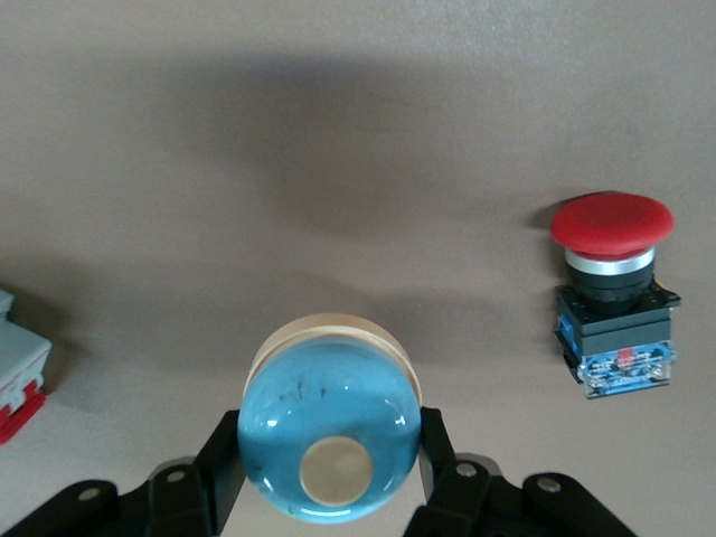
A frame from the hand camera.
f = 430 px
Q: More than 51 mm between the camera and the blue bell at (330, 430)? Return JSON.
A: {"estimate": true}
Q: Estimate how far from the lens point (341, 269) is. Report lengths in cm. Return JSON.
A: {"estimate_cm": 18.7}
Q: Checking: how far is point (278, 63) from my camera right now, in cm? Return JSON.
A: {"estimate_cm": 15.2}
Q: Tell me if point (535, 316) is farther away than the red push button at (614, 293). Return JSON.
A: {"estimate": true}
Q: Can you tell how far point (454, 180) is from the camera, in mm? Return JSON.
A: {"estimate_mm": 167}
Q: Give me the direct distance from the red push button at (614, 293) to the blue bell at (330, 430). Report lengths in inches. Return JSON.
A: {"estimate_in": 4.4}
